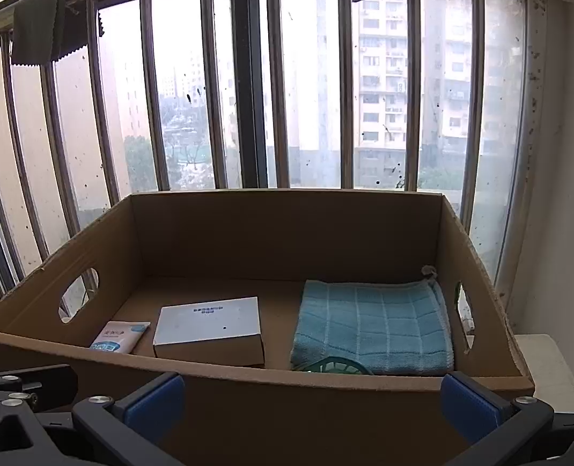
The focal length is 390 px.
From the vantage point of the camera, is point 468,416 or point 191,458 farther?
point 191,458

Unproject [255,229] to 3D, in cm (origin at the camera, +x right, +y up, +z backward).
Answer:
(-3.5, 0.4, -44.2)

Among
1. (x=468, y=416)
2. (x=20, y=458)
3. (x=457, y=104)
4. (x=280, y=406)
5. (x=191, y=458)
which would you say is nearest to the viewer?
(x=20, y=458)

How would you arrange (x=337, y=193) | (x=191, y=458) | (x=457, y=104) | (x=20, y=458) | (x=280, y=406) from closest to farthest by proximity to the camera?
(x=20, y=458) < (x=280, y=406) < (x=191, y=458) < (x=337, y=193) < (x=457, y=104)

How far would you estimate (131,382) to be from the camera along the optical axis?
18.9 cm

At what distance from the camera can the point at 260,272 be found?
46.0 cm

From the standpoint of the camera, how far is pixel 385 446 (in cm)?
18.0

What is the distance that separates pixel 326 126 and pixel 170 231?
1.213 feet

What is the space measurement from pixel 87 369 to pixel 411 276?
34.2 centimetres

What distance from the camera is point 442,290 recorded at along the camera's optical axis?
37.8 cm

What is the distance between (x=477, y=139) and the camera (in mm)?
658

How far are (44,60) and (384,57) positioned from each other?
2.103 ft

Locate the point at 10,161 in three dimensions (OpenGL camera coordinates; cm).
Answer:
(-65.3, 18.8, -77.2)

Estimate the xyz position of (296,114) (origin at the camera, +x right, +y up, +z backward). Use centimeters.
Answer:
(1.5, 21.4, -69.9)

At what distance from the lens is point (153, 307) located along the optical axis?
0.432 meters

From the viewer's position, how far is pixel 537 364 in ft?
1.015

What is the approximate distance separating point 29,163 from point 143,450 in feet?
3.036

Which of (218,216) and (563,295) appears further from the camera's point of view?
(563,295)

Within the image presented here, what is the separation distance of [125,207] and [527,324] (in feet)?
3.013

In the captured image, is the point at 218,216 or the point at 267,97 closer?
the point at 218,216

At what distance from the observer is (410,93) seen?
25.25 inches

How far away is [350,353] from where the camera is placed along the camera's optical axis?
1.062ft

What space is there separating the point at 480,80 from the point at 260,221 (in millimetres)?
487
